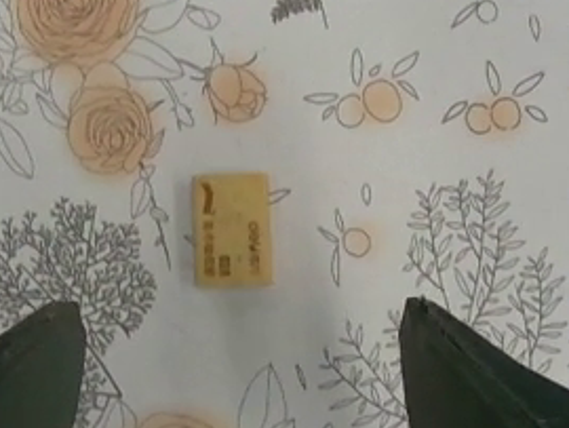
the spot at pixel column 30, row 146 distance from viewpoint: 25 cm
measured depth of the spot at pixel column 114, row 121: 25 cm
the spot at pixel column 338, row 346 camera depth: 24 cm
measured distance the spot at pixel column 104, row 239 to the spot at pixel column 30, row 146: 4 cm
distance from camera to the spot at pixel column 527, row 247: 25 cm
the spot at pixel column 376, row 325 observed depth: 24 cm
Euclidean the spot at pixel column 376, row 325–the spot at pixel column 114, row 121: 10 cm
